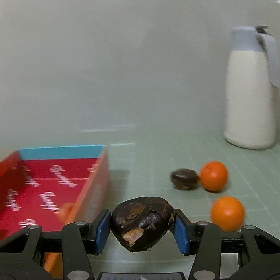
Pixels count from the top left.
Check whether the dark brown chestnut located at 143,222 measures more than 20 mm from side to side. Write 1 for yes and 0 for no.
1
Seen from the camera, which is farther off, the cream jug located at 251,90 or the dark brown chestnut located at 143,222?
cream jug
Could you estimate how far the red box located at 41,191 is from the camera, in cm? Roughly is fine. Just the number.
31
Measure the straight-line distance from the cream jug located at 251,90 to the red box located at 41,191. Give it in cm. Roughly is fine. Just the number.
42
